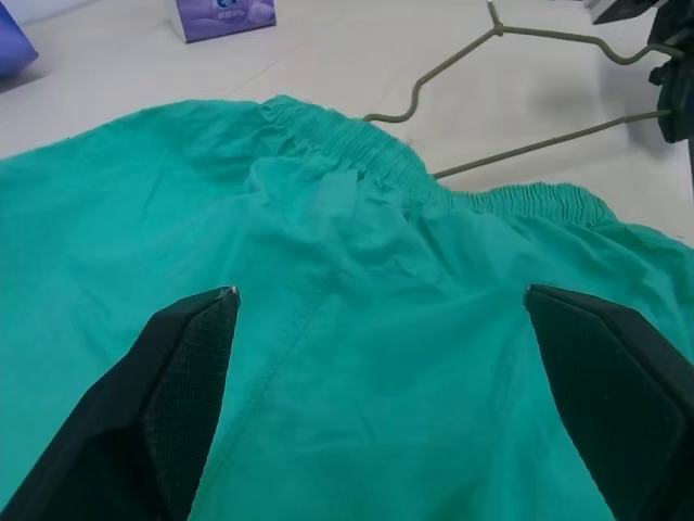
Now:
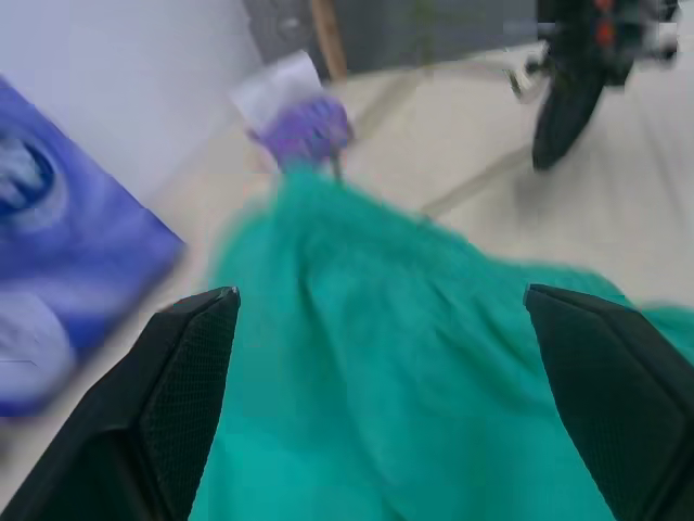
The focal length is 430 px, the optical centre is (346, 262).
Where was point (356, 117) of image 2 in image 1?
[287, 7]
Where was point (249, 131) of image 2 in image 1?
out of view
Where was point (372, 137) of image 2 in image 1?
[293, 24]
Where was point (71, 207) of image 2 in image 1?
out of view
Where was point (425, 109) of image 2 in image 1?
[357, 14]
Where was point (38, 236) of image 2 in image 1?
out of view
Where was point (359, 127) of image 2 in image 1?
[285, 15]
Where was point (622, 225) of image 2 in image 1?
[487, 129]
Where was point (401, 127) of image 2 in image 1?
[326, 23]
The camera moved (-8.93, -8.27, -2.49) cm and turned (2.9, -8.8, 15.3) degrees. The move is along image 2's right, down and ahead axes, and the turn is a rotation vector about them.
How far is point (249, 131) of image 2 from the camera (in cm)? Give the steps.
Same point in image 1: out of view, so can't triangulate
Depth by eye ≈ 56.4 cm
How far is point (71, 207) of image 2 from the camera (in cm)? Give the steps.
Same point in image 1: out of view, so can't triangulate
Depth by eye ≈ 42.3 cm
